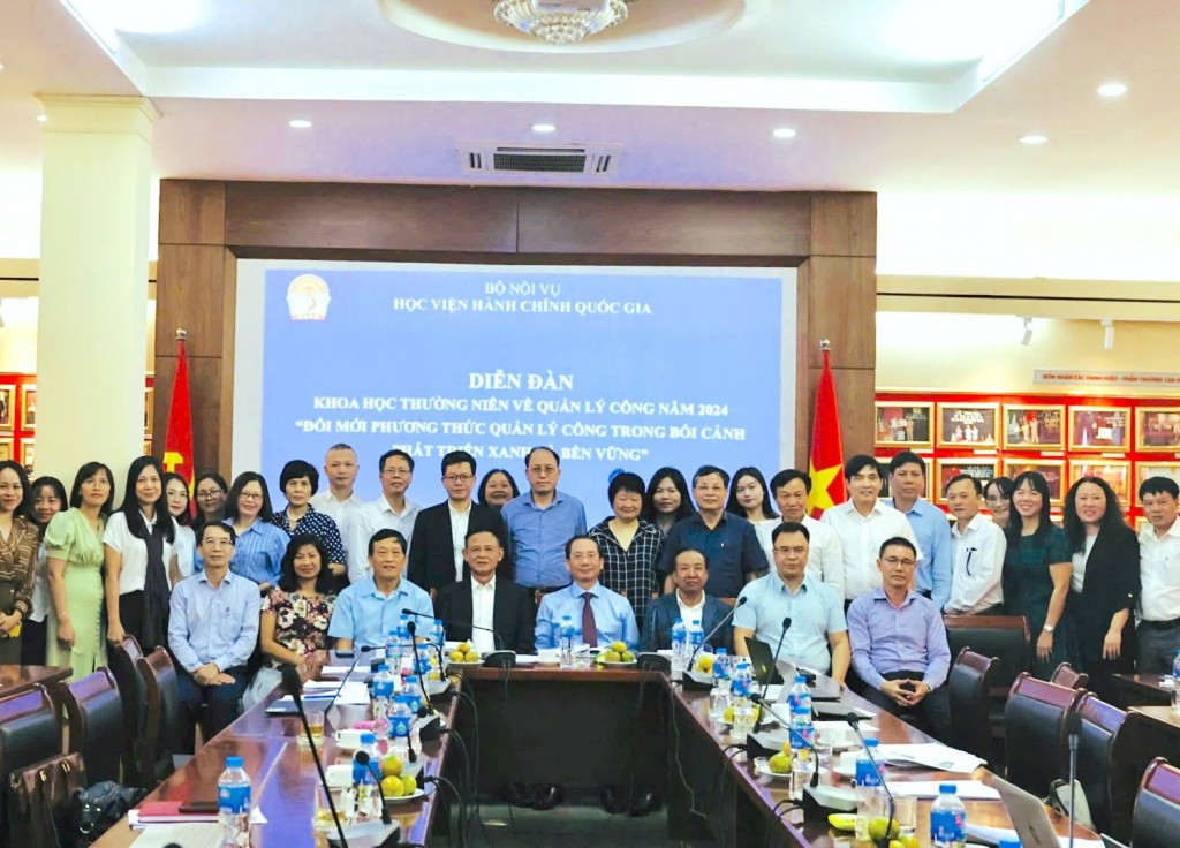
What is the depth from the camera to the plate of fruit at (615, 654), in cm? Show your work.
Opposite edges: (595, 660), (635, 653)
Actual span parallel to the image plane ≈ 16.6 cm
Apparent span = √((635 - 595)² + (660 - 653)²) = 41 px
Focal length ≈ 1320 px
Depth = focal length · actual span / apparent span = 1320 · 16.6 / 41 = 534.4 cm
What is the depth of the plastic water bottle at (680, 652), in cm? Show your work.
Opposite edges: (679, 618), (679, 679)
Actual span parallel to the image plane ≈ 23.6 cm
Apparent span = 679 - 618 = 61 px
Depth = focal length · actual span / apparent span = 1320 · 23.6 / 61 = 510.7 cm
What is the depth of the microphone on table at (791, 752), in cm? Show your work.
Opposite edges: (797, 691), (797, 796)
Actual span parallel to the image plane ≈ 26.9 cm
Apparent span = 796 - 691 = 105 px
Depth = focal length · actual span / apparent span = 1320 · 26.9 / 105 = 338.2 cm
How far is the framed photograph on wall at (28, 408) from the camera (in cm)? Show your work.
Opposite edges: (29, 385), (28, 431)
Actual span parallel to the image plane ≈ 36.7 cm
Apparent span = √((29 - 28)² + (431 - 385)²) = 46 px
Depth = focal length · actual span / apparent span = 1320 · 36.7 / 46 = 1053.1 cm
